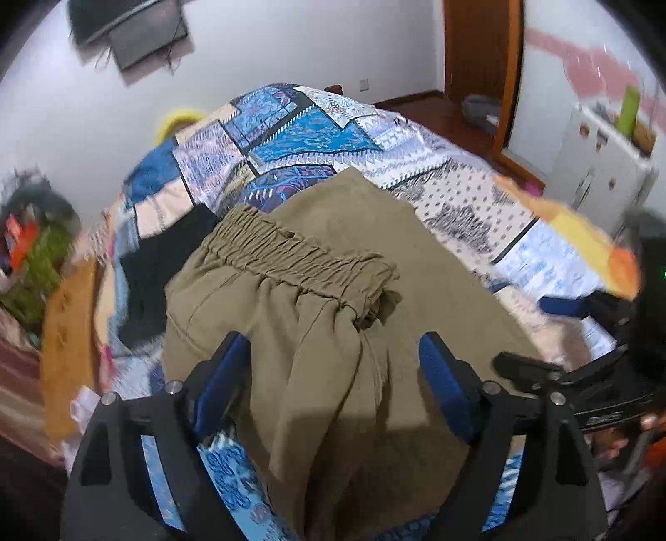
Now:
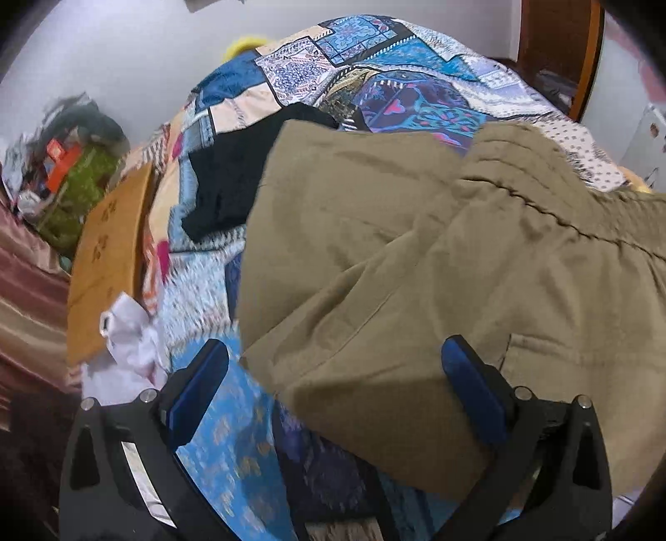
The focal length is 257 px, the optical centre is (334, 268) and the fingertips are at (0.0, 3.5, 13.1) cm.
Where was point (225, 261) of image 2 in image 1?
[151, 368]
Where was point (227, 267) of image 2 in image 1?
[151, 376]
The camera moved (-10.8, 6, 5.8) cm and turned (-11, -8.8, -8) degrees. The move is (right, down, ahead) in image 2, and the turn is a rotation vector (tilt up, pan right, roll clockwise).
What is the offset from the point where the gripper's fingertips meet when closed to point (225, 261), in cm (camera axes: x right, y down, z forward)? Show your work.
Same point in image 1: (151, 368)
Lens distortion: too large to triangulate
Depth by eye ≈ 27.9 cm
Right of the camera ≈ -12.6 cm
Down from the camera ≈ -0.8 cm
From the fingertips = (right, down, depth) − fingertips = (-12.6, -0.8, 27.9) − (0.0, 3.5, 13.1) = (-12.6, -4.3, 14.8) cm
If I closed now, would that point be between the fingertips? no
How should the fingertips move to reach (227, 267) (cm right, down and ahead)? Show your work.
Same point in image 1: (151, 376)
Lens distortion: too large to triangulate
Depth by eye ≈ 26.5 cm
Right of the camera ≈ -11.7 cm
Down from the camera ≈ -0.1 cm
From the fingertips = (right, down, depth) − fingertips = (-11.7, -0.1, 26.5) − (0.0, 3.5, 13.1) = (-11.7, -3.6, 13.4) cm
If I closed now, would that point be between the fingertips? no
